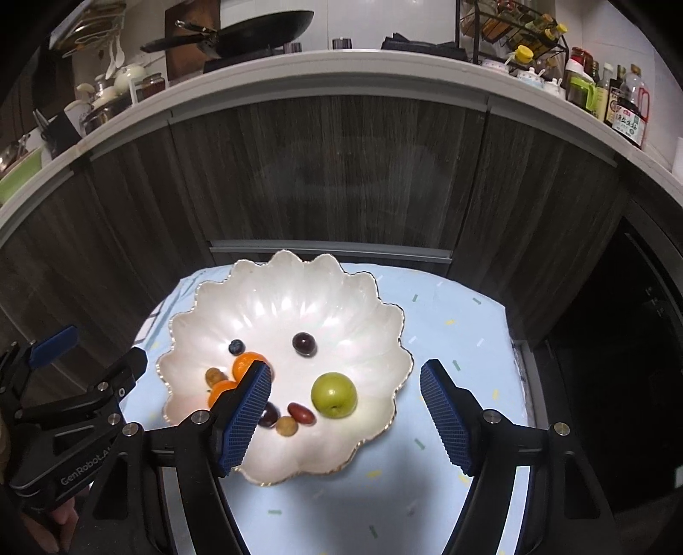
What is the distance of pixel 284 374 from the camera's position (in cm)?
30.4

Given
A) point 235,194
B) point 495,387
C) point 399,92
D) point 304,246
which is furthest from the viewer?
point 304,246

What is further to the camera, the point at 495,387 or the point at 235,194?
the point at 235,194

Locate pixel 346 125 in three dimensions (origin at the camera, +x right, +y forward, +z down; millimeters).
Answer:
(2, 369, -277)

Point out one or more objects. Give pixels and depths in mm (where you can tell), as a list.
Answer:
- white scalloped bowl (298,262): 351 mm
- red date (302,413): 254 mm
- green round fruit (334,394): 243 mm
- tangerines (246,362)
- dark grape (304,344): 306 mm

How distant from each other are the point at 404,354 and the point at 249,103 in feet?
1.492

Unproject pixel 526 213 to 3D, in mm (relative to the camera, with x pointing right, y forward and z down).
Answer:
(372, 431, -167)

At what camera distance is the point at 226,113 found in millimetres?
353

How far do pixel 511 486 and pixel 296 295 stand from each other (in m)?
0.334

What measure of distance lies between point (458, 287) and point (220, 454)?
39.6cm

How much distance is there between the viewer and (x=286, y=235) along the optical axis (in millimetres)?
557

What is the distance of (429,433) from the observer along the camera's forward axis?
0.828ft

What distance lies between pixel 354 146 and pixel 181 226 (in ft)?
1.500

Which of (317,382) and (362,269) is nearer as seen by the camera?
(317,382)

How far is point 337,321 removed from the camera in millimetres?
343

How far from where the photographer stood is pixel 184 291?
39.3 cm

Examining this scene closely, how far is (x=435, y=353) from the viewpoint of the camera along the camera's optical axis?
32.2 cm

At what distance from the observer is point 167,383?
0.231 m
